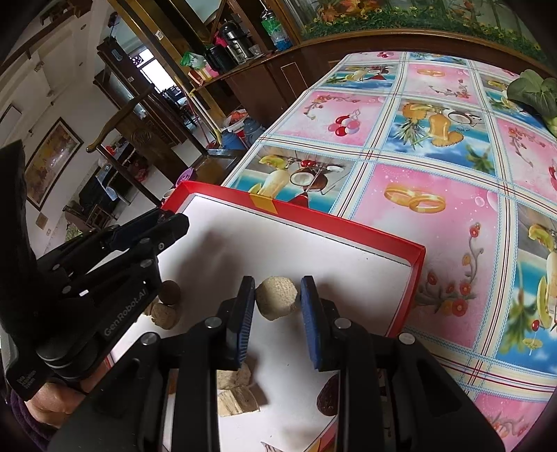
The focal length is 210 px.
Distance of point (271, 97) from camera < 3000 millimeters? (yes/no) Yes.
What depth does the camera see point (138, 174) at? 3165 millimeters.
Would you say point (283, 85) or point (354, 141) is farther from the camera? Point (283, 85).
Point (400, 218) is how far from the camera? 144 millimeters.
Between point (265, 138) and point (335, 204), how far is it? 151 millimeters.
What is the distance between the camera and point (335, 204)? 180 millimeters.
